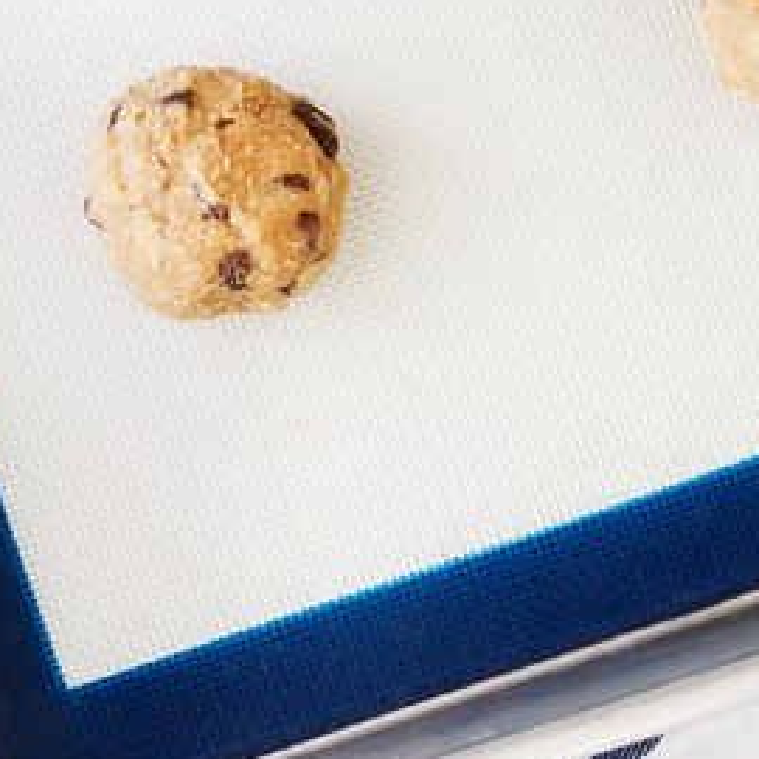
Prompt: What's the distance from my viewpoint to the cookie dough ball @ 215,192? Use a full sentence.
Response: Measured from the camera, the cookie dough ball @ 215,192 is 51.2 centimeters away.

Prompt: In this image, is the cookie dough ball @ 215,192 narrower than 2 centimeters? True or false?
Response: False

